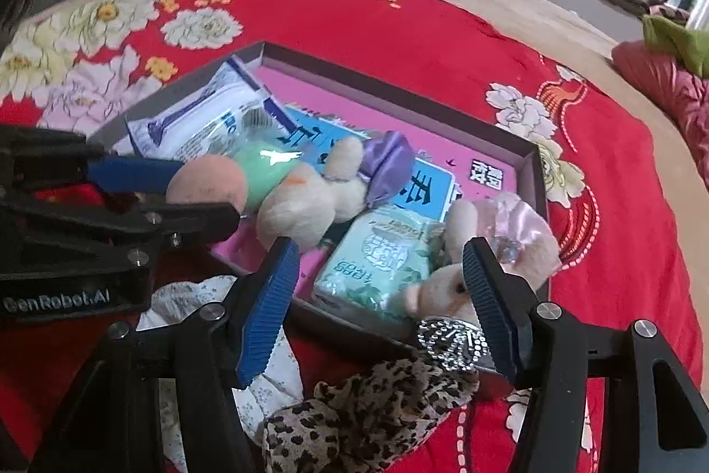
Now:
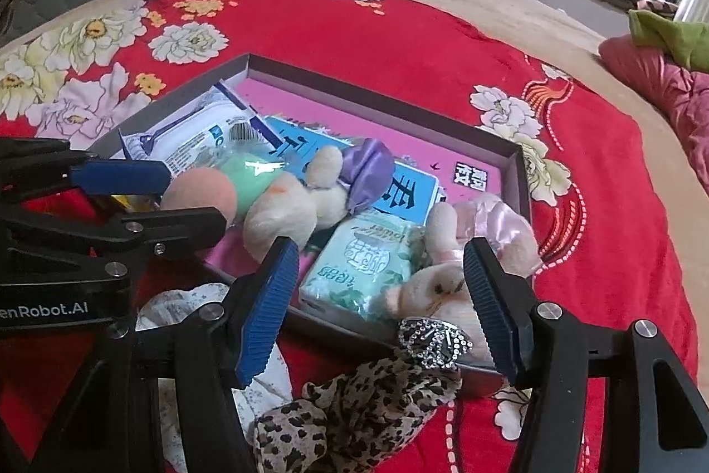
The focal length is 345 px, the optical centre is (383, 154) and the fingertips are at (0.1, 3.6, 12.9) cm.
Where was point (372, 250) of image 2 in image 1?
[391, 246]
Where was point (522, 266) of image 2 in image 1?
[543, 267]
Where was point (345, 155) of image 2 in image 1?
[366, 147]
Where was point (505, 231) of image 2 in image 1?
[526, 231]
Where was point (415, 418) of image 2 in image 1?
[430, 420]
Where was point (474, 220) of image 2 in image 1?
[495, 219]
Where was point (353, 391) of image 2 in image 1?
[370, 392]
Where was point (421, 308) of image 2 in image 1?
[442, 307]
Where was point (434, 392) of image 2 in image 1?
[450, 394]
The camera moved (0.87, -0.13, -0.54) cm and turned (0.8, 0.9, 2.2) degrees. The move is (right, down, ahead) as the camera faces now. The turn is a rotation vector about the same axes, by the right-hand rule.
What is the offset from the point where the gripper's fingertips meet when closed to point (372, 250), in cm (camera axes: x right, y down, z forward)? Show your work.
Match in image 1: (391, 246)
Lens distortion: small
With the camera's turn undone = (391, 246) rotated by (-0.8, -0.9, -2.2) degrees = (389, 251)
Disparity in x = 389 − 372 = 17 px
Pixels from centre = 389 − 383 = 6 px
Depth = (focal length × move right − pixels from centre × move ahead) ÷ disparity = (345 × 0.87 − 6 × (-0.54)) ÷ 17 = (300.15 − (-3.24)) ÷ 17 = 303.39 ÷ 17 = 17.8 cm
Right of the camera ≈ -0.6 cm
Down from the camera ≈ 5.1 cm
Offset = (right, down, depth) − fingertips = (-0.6, 5.1, 17.8) − (0.1, 3.6, 12.9) = (-0.7, 1.5, 4.9) cm
Between the fingers? no
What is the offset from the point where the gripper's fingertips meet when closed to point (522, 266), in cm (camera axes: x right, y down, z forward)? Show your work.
Match in image 1: (543, 267)
Lens distortion: too large to triangulate
Estimated depth ≈ 15.4 cm
Right of the camera ≈ 6.9 cm
Down from the camera ≈ 5.5 cm
Offset = (right, down, depth) − fingertips = (6.9, 5.5, 15.4) − (0.1, 3.6, 12.9) = (6.8, 1.9, 2.5) cm
Between the fingers? no
